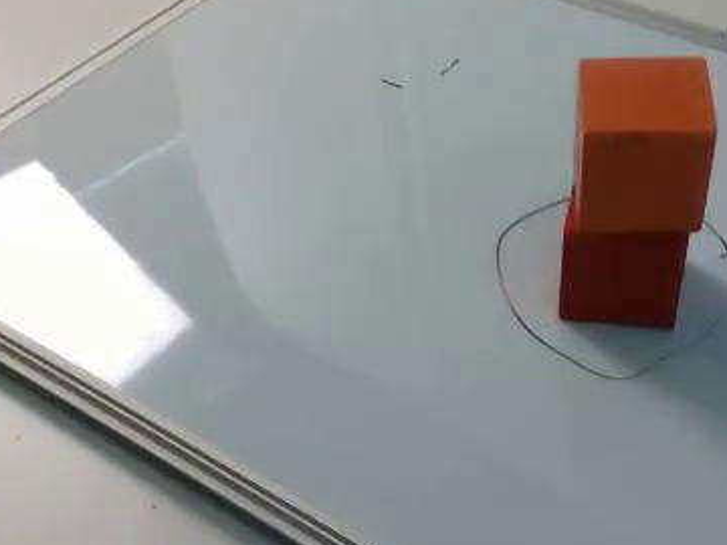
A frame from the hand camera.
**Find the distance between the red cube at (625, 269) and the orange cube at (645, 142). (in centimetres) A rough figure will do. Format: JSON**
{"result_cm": 6}

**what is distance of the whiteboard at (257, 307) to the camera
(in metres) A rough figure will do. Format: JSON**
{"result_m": 0.55}

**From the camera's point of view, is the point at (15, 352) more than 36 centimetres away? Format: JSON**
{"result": true}

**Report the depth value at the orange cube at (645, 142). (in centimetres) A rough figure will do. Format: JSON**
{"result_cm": 47}

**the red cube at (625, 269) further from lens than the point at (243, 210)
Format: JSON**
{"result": false}

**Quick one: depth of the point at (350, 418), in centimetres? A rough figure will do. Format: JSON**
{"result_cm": 50}

